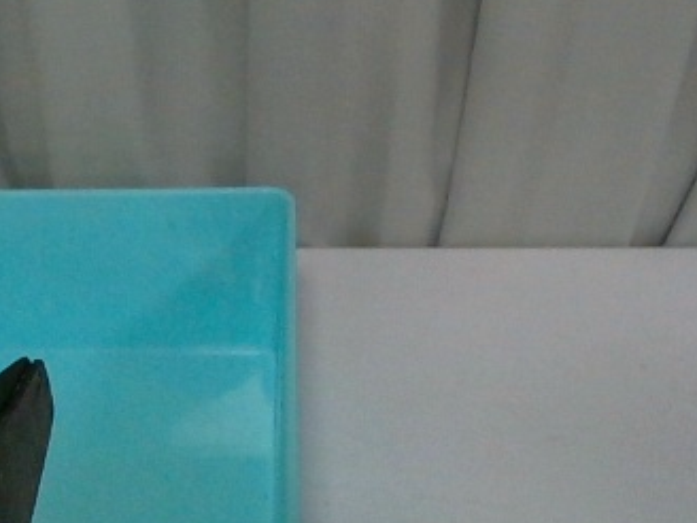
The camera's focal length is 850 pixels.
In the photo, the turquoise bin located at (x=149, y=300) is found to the left of the gripper.
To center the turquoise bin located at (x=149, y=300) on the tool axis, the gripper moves 91 millimetres to the left and 213 millimetres down.
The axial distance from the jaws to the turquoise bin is 289 millimetres.
